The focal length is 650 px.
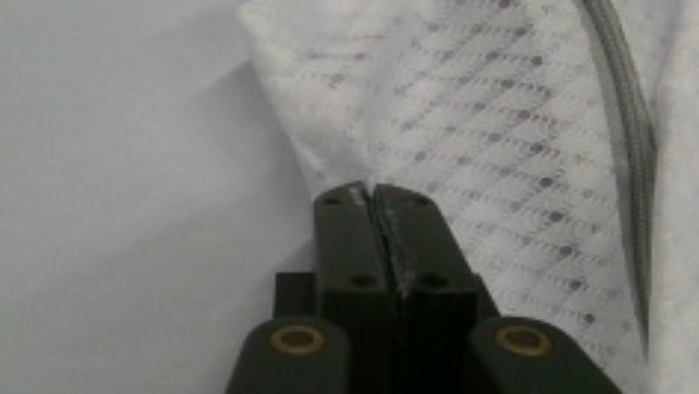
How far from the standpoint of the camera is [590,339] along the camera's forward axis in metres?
0.137

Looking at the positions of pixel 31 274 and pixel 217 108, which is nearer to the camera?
pixel 31 274

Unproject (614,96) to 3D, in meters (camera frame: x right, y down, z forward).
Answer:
(0.061, -0.023, 0.154)

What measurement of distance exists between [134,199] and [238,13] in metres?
0.044

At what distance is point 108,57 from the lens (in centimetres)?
11.5

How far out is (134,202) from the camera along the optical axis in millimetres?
108

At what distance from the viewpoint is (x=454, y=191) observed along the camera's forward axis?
133 mm

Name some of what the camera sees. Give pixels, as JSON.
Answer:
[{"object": "white mesh bag", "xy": [507, 143]}]

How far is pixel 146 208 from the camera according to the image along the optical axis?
0.354 ft

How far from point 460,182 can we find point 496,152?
1.3 centimetres

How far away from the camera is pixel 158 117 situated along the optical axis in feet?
0.375

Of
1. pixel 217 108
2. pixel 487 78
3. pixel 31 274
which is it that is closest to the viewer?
pixel 31 274

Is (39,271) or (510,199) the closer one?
(39,271)

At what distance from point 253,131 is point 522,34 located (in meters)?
0.072

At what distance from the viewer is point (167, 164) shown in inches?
4.40

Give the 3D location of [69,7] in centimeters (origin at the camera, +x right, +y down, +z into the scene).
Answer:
(-5.1, -3.5, 11.6)

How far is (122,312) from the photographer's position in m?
0.101

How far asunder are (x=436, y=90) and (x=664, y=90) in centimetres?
6.2
